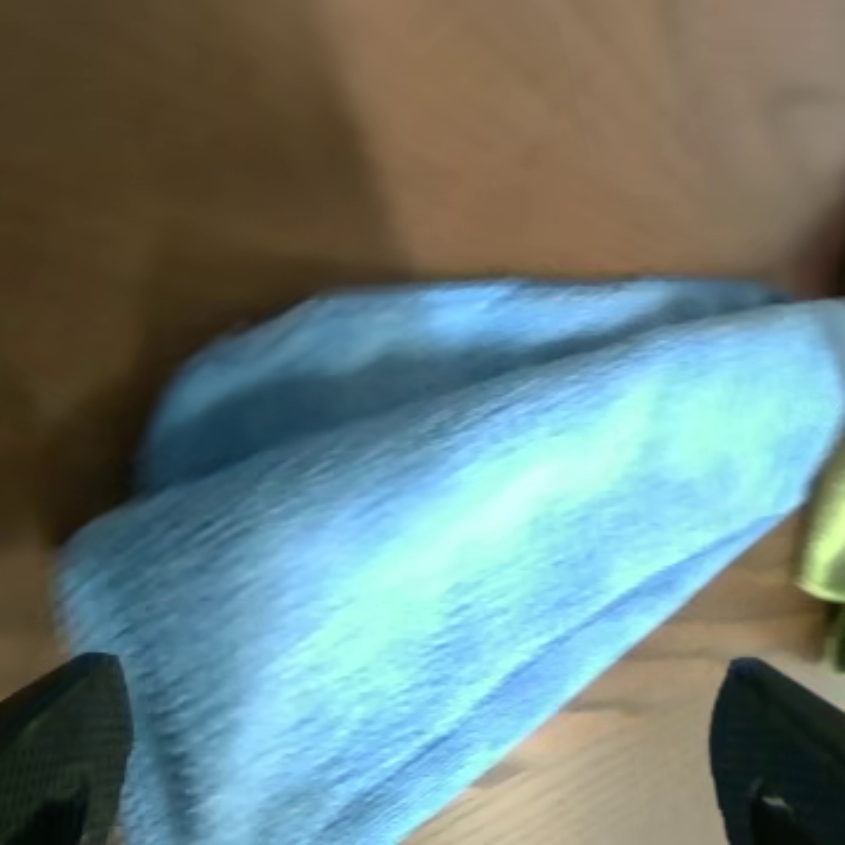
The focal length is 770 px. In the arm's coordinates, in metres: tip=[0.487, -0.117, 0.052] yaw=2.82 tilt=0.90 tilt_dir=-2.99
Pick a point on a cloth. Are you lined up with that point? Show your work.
Cloth: at (463, 468)
Where the gripper would land if lowered straight down: (234, 623)
Error right in the image ~ 0.055 m
Error up in the image ~ 0.019 m
Image right, in the arm's axes = (cos(yaw), sin(yaw)) = (cos(2.82), sin(2.82)) = (-0.949, 0.316)
Image up, in the arm's axes = (-sin(yaw), cos(yaw)) = (-0.316, -0.949)
Move = error right * image right + error up * image up = 0.055 * (-0.949, 0.316) + 0.019 * (-0.316, -0.949) = (-0.058, -0.001) m
Target = tip + move = (0.487, -0.117) + (-0.058, -0.001) = (0.429, -0.118) m
Length of the move = sqrt((-0.058)**2 + (-0.001)**2) = 0.058 m
Lined up (within 0.02 m)? 0.058 >= 0.02, so no
